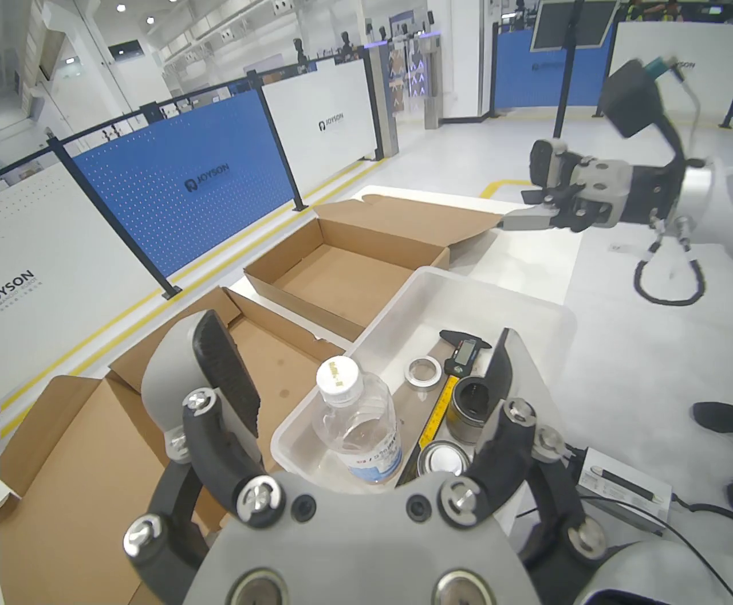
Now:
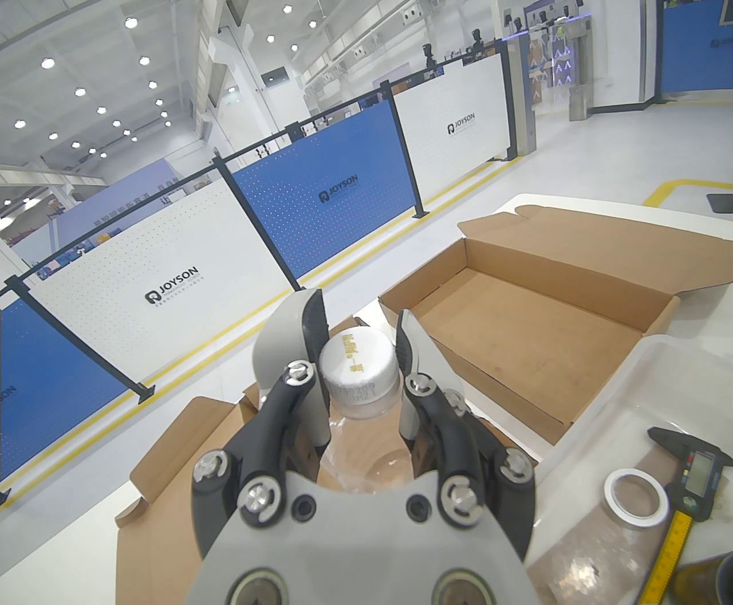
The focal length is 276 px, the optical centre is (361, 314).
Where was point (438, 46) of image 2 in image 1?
[310, 42]
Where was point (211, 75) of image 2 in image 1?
[44, 43]
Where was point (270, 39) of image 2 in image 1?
[121, 8]
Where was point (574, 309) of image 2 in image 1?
[395, 266]
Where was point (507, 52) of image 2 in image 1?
[369, 59]
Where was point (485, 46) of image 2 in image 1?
[353, 50]
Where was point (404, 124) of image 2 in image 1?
[276, 117]
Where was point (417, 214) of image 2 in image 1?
[296, 207]
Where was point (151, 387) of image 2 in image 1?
out of view
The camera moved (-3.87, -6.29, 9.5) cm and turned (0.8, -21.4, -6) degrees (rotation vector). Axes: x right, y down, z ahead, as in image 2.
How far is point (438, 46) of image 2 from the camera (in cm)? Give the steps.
Same point in image 1: (310, 42)
Lens distortion: too large to triangulate
Estimated depth ≈ 362.8 cm
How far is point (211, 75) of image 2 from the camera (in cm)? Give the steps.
Same point in image 1: (44, 43)
Lens distortion: too large to triangulate
Estimated depth ≈ 336.1 cm
